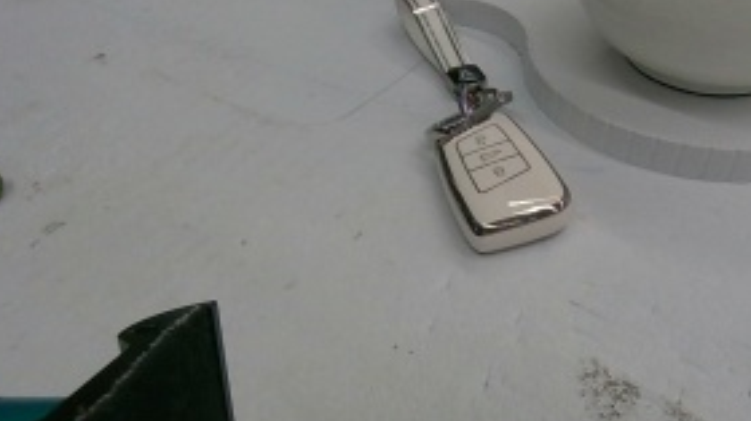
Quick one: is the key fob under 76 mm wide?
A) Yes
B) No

A)

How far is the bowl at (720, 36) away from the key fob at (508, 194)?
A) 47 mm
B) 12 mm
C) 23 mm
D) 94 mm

D)

